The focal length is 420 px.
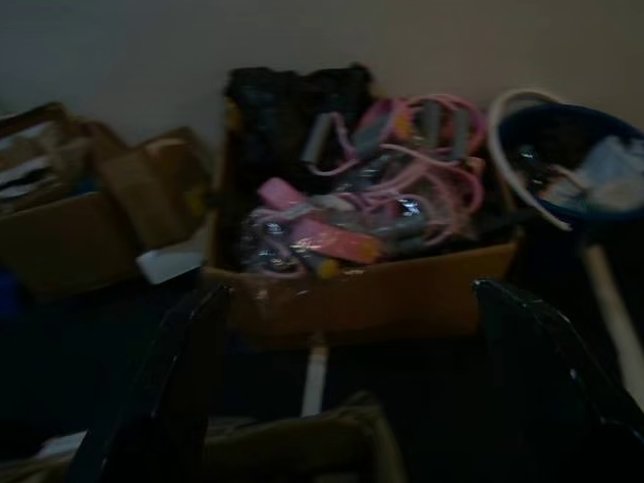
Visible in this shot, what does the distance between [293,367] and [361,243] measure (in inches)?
14.62

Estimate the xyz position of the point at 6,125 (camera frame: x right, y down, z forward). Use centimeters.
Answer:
(-67.2, -24.7, 88.2)

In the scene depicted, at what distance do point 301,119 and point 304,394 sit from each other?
0.532m

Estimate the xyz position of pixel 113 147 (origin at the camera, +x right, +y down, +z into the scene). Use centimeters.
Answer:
(-46.5, -21.1, 92.4)

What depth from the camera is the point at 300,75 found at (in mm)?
816

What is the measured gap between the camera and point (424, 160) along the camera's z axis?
2.223 ft

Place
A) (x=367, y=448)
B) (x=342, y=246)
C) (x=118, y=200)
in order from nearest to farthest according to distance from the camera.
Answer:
1. (x=367, y=448)
2. (x=342, y=246)
3. (x=118, y=200)

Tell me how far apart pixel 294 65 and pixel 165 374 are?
2.778 feet

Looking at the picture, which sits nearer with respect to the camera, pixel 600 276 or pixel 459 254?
pixel 459 254

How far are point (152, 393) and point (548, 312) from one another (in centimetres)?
7.7

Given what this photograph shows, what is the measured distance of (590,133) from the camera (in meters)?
0.806

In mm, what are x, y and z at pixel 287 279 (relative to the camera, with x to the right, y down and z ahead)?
(-50, 57, 615)

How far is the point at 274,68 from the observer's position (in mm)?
837

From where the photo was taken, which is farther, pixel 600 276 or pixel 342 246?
pixel 600 276

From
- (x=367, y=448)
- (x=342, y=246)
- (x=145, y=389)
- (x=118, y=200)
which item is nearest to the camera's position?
(x=145, y=389)

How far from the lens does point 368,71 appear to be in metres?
0.817

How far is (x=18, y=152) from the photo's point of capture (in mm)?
823

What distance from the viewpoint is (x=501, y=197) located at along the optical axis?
2.288ft

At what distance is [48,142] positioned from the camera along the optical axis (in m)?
0.839

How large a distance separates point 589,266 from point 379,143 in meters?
0.594

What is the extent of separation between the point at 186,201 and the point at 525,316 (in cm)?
89.3

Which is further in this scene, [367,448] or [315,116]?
[315,116]

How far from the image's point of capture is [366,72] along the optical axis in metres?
0.810
